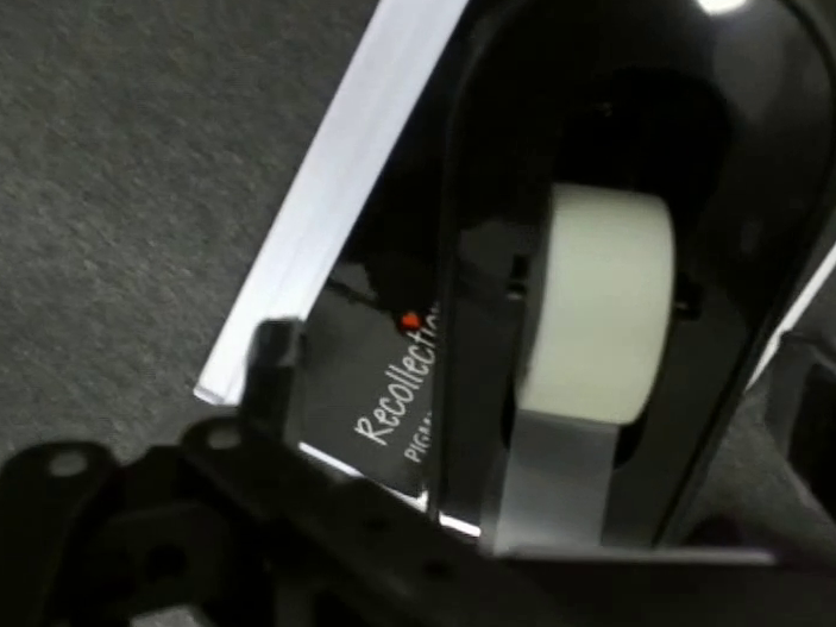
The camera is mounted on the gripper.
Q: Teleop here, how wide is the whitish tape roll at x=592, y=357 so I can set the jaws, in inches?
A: About 0.9in.
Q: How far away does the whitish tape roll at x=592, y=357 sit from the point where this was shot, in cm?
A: Looks like 14.4cm.
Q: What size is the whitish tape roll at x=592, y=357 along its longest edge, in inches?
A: Somewhere around 1.6in.
